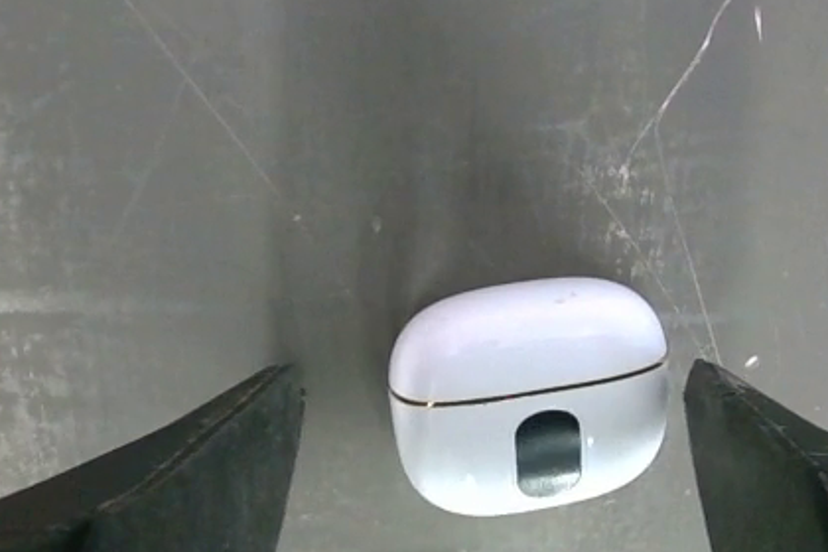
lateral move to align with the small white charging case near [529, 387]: Right 0.007 metres.
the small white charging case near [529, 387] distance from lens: 0.137 metres.
